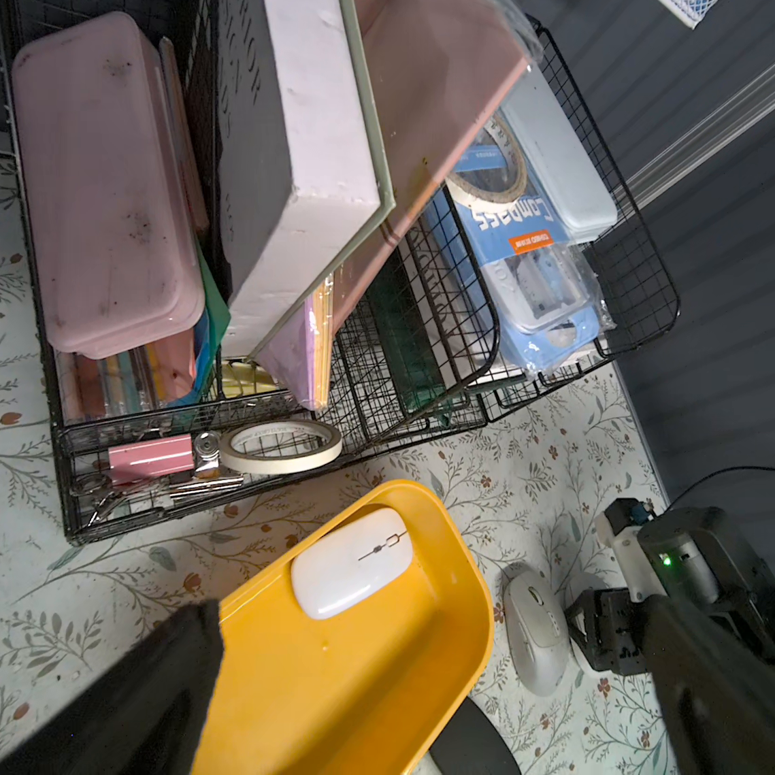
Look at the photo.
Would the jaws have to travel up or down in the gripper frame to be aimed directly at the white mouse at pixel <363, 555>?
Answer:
down
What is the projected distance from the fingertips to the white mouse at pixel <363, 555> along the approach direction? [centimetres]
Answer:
21.0 cm
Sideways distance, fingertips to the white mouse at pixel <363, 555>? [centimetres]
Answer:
5.2 cm to the left
